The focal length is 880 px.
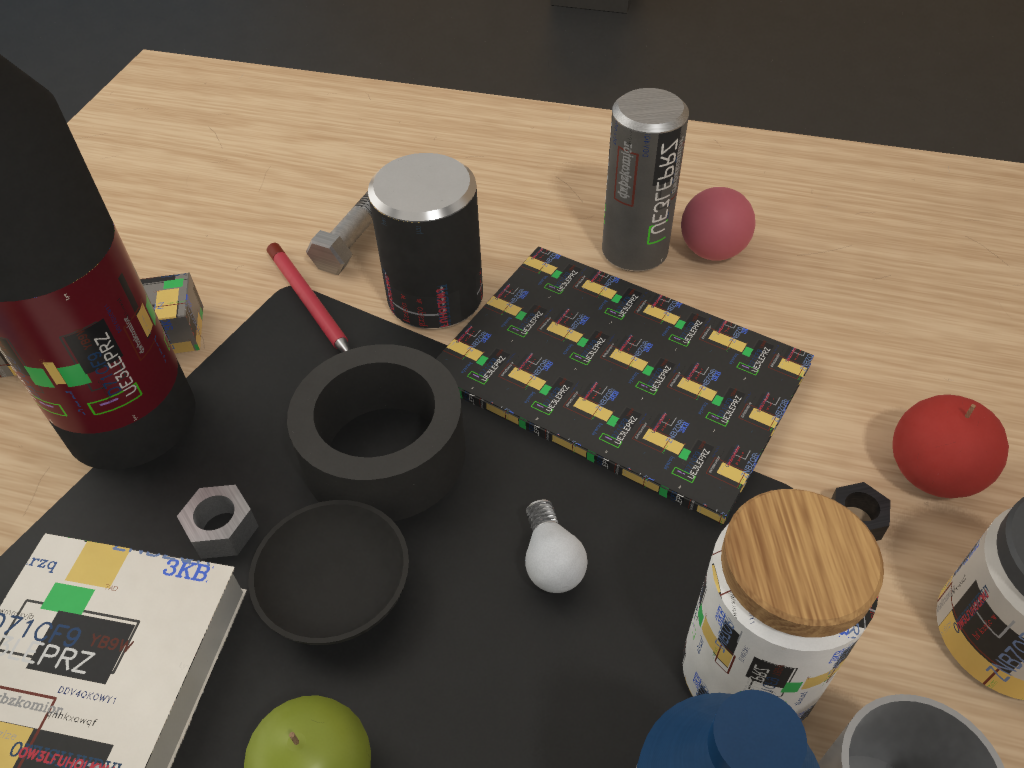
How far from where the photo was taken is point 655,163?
2.009 ft

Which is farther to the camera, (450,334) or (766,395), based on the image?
(450,334)

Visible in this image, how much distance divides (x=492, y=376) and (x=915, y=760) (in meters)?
0.338

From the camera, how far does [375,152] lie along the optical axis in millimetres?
806

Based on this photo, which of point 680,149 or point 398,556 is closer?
point 398,556

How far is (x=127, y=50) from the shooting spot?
7.397 feet

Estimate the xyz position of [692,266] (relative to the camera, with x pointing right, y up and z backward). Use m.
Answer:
(0.144, 0.093, -0.697)

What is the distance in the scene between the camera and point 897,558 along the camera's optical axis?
527mm

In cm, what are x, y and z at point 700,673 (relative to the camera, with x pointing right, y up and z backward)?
(9.6, -14.7, -44.7)

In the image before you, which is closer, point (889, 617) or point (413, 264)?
point (889, 617)

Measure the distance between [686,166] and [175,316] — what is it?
450mm

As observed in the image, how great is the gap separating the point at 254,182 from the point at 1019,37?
7.160 ft

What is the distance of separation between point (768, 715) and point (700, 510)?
0.260 metres

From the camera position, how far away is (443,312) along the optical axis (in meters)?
0.642

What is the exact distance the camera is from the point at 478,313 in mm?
654

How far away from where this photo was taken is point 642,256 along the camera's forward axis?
0.678 m

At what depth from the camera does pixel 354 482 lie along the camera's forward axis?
516 mm
